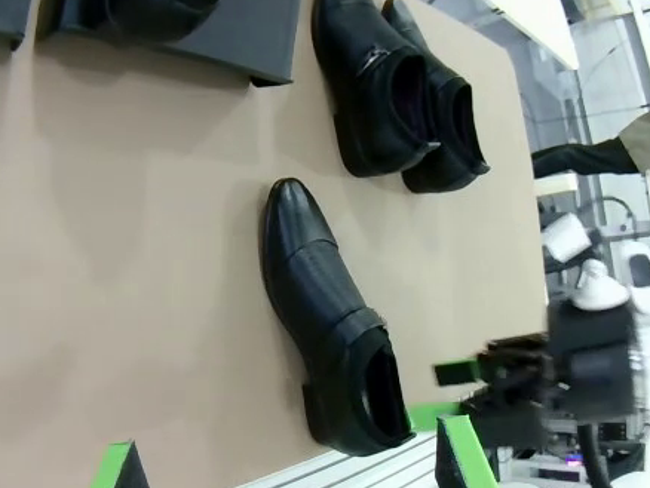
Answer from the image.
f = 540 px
**Question:** Any idea how wide the shoe at column 358, row 417 is? Tell me briefly.
**Answer:** My estimate is 7.9 centimeters.

**Question:** Checking: how far is the shoe at column 358, row 417 from my camera right now? Tell me briefly.
**Answer:** Roughly 46.7 centimeters from the viewpoint.

**Question:** wondering how long the shoe at column 358, row 417 is
Tell me briefly.
**Answer:** Around 26.4 centimeters long.

